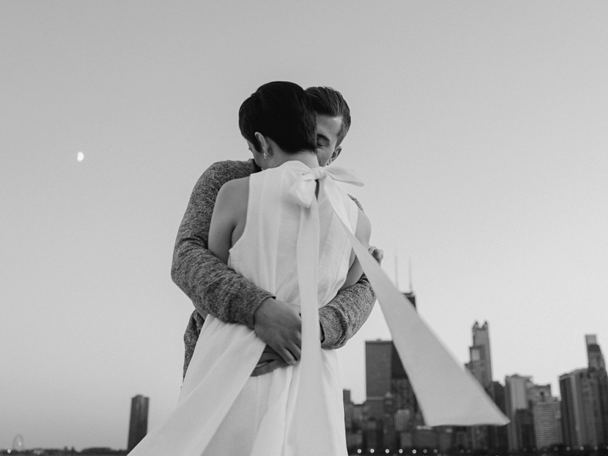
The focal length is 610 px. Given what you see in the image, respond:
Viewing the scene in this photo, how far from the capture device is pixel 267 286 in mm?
1377

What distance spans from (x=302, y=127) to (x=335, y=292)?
417 mm

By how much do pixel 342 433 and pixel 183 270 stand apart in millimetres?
523

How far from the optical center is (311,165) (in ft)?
4.93

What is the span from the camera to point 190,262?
56.4 inches

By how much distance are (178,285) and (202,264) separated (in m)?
0.11

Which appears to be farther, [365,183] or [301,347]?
[365,183]

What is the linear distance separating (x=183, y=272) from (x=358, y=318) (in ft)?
1.44

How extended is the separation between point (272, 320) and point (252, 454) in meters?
0.27

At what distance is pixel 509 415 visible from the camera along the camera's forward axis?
78.7 metres

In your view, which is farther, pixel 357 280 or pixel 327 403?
pixel 357 280

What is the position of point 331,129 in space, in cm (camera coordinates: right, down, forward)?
(10, -37, 226)

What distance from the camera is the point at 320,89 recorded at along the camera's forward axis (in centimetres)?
234

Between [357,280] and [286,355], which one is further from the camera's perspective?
[357,280]

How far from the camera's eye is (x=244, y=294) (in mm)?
1320

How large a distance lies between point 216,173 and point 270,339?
0.72 metres

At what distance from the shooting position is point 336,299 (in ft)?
4.87

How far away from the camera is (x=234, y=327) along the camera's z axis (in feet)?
4.43

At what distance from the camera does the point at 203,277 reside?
1383mm

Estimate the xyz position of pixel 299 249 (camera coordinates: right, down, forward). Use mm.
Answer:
(-9, 46, 1329)

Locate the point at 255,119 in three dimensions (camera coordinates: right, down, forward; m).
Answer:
(-0.12, -0.27, 1.50)
